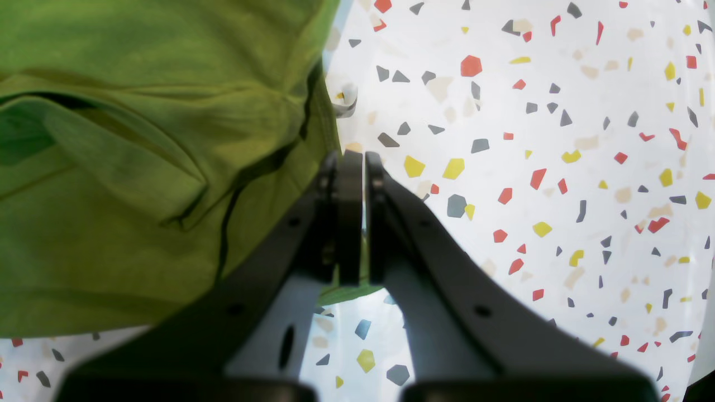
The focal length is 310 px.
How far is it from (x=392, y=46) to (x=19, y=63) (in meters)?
0.170

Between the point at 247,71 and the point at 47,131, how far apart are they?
0.087 metres

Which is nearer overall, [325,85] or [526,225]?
[325,85]

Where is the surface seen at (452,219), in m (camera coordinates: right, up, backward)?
(0.058, -0.011, -0.187)

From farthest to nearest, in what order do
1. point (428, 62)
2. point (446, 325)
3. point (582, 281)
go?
point (582, 281)
point (428, 62)
point (446, 325)

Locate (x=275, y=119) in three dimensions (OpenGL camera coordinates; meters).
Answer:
(-0.038, 0.038, -0.144)

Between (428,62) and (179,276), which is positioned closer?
(179,276)

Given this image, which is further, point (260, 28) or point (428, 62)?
point (428, 62)

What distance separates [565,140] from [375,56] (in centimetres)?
13.2

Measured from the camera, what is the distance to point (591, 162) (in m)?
0.199

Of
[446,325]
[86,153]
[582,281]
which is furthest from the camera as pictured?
[582,281]

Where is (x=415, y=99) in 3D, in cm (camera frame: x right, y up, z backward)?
(3.3, 5.9, -17.5)

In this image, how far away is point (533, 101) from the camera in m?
0.188

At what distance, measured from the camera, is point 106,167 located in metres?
0.132

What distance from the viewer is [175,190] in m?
0.138

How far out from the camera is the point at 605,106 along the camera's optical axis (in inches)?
7.73

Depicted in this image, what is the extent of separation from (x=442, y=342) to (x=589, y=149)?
0.650 feet

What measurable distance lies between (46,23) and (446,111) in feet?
0.626

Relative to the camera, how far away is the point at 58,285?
13.6 centimetres

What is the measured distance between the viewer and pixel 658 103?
203 millimetres

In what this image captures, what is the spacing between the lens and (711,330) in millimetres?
235

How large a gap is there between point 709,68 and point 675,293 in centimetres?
16.2

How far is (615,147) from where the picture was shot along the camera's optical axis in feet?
0.659
